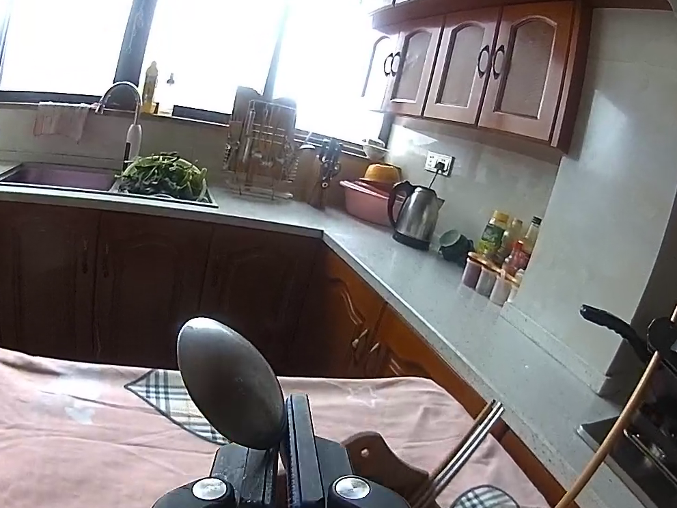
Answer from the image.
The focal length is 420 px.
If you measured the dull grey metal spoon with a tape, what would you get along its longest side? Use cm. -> 3.6
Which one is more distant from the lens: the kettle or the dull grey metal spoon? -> kettle
